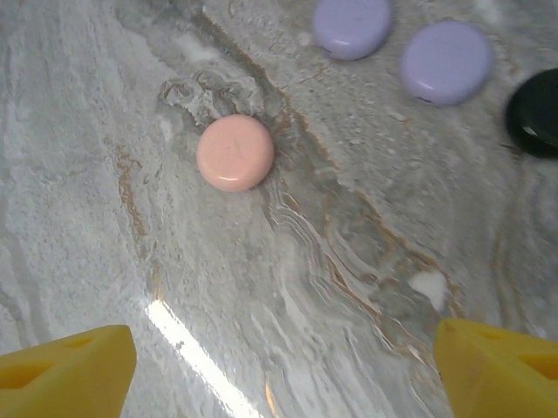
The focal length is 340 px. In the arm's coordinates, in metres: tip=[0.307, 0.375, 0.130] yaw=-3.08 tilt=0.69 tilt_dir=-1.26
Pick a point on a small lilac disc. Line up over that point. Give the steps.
Small lilac disc: at (446, 61)
Going straight down, the gripper lands at: (321, 311)
Gap right in the picture: about 0.080 m
Gap up in the picture: about 0.137 m
Picture right, in the arm's axes = (cos(yaw), sin(yaw)) = (cos(-3.08), sin(-3.08)) = (-0.998, -0.062)
Picture up, in the arm's axes = (-sin(yaw), cos(yaw)) = (0.062, -0.998)
Move = gap right * picture right + gap up * picture up = 0.080 * (-0.998, -0.062) + 0.137 * (0.062, -0.998) = (-0.071, -0.142) m
New position = tip + move = (0.307, 0.375) + (-0.071, -0.142) = (0.236, 0.233) m
Distance to move = sqrt((-0.071)^2 + (-0.142)^2) = 0.159 m
Already lined up (within 0.02 m)? 0.159 >= 0.02, so no
